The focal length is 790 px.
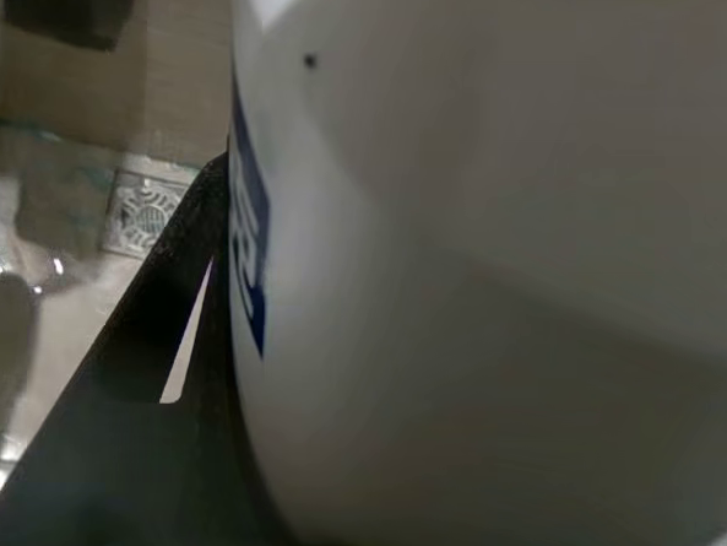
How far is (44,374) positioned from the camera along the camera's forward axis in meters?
0.854

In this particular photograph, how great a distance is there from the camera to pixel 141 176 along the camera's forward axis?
3.158 ft

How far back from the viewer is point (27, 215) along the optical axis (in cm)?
90.6

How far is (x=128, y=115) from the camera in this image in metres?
0.801

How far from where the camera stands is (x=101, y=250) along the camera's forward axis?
3.018 feet

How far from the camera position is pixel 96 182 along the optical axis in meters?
0.942
